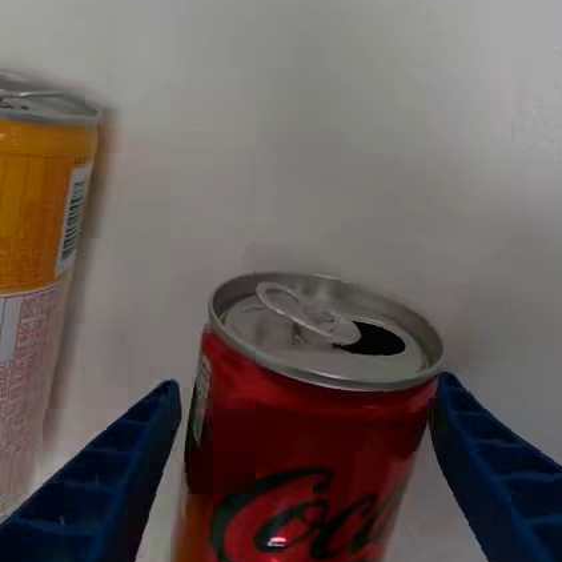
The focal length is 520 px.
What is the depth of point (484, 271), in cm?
12.9
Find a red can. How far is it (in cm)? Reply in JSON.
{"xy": [305, 429], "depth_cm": 9.2}
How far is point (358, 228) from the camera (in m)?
0.14
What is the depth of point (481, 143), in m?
0.12
